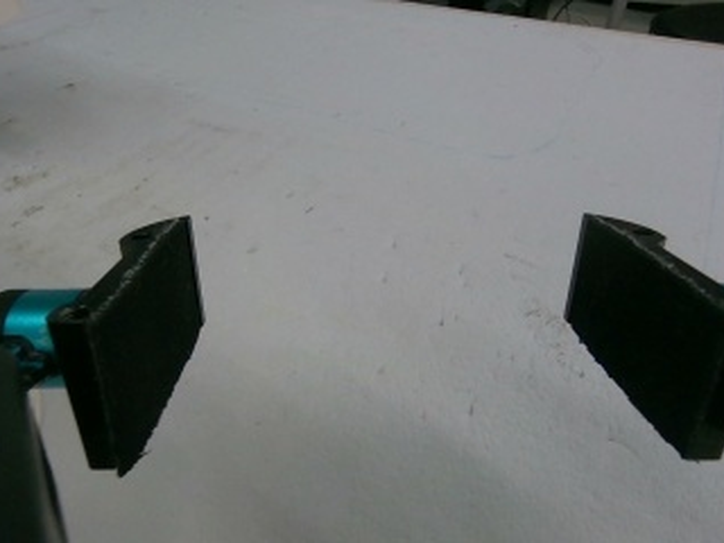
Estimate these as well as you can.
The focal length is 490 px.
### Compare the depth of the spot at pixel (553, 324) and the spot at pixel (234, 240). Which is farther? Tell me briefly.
The spot at pixel (234, 240) lies farther out.

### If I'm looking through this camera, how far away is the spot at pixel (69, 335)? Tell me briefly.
Its depth is about 67 mm.

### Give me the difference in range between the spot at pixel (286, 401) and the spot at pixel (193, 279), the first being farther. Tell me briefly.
By about 40 mm.

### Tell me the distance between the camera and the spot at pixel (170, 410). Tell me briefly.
About 143 mm.

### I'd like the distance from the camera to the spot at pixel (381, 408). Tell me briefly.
143 mm from the camera.

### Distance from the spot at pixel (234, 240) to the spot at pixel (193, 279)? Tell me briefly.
Best guess: 96 mm.

